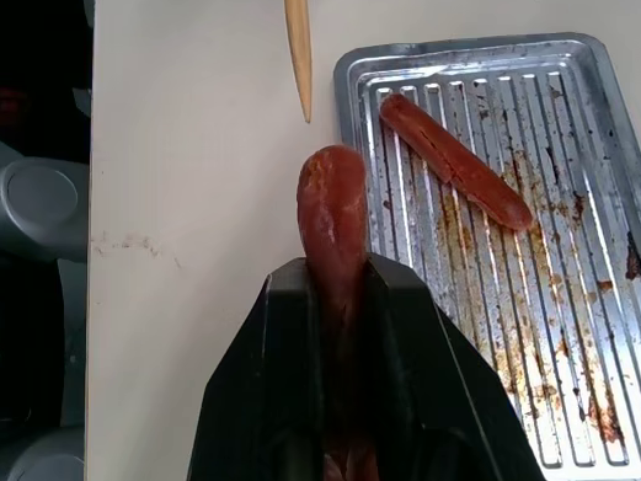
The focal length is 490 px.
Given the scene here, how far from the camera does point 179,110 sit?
276mm

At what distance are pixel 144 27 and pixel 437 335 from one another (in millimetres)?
295

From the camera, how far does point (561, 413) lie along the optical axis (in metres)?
0.206

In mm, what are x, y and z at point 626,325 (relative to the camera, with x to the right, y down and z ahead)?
(132, 37, 212)

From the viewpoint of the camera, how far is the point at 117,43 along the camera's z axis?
0.953 feet

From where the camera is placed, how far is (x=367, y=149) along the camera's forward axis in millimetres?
246

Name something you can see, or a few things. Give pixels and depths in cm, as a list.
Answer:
- skewer (294,21): 11.0 cm
- sausage (332,224): 8.8 cm

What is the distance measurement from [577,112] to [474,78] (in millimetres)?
53

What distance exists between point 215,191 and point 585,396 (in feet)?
0.652

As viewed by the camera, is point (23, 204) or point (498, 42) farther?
point (23, 204)

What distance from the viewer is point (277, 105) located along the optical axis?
0.889 ft

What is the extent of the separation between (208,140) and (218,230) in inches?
2.08

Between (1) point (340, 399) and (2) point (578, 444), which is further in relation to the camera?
(2) point (578, 444)

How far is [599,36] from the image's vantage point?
0.842 ft

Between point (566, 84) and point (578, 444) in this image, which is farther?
point (566, 84)

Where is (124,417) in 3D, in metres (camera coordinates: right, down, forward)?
(-0.093, 0.084, 0.232)

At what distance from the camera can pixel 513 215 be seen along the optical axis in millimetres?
221

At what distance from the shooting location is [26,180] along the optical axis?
0.394m
